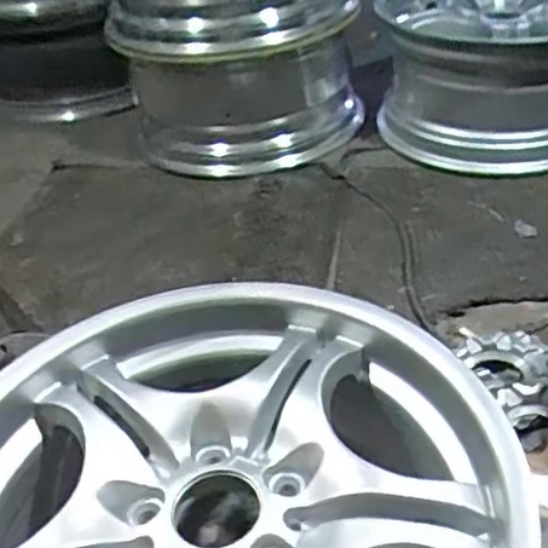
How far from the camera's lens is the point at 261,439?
1.913ft

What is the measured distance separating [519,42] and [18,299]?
934 mm

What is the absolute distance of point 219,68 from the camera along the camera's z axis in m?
1.275

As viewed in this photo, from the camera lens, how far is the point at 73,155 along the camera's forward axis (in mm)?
1395

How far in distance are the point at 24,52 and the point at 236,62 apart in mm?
542

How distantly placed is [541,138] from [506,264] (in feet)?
1.309

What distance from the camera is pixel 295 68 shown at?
1348mm

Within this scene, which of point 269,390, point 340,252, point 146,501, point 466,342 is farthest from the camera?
point 340,252

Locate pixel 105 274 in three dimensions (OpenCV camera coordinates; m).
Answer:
(-0.275, 0.001, 1.161)

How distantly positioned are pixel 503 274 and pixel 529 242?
0.267 ft

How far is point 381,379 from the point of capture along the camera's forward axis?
2.097 feet

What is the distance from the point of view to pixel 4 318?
106.6cm

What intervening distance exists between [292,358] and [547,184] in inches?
31.57

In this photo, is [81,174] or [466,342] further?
[81,174]

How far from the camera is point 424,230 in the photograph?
3.717 feet

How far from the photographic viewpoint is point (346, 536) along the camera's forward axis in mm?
476

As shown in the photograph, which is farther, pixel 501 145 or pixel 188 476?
pixel 501 145

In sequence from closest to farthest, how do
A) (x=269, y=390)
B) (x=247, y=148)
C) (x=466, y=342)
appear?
1. (x=269, y=390)
2. (x=466, y=342)
3. (x=247, y=148)

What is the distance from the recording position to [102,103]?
1.580 m

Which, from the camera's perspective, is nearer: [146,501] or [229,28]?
[146,501]

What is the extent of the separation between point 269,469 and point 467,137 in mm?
1017

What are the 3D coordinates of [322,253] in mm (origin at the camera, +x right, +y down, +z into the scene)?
(78, -33, 1117)

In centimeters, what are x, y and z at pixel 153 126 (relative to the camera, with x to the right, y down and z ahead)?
(-25.4, -31.1, 150.2)
